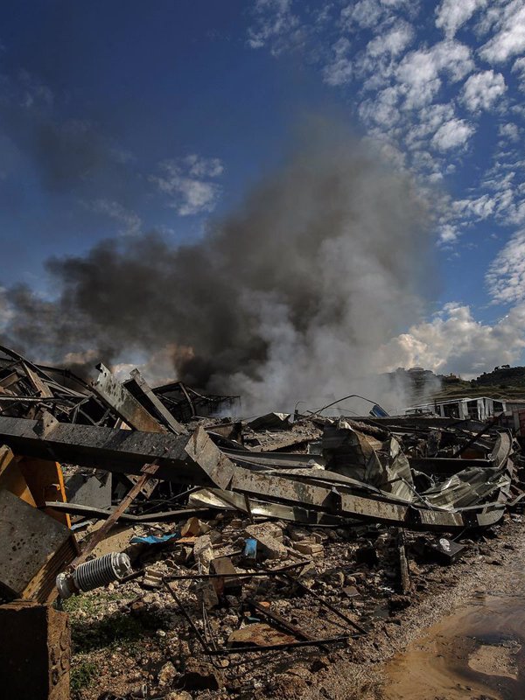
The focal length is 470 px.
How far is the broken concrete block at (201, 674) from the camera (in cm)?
279.1
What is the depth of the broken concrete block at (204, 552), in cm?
476.2
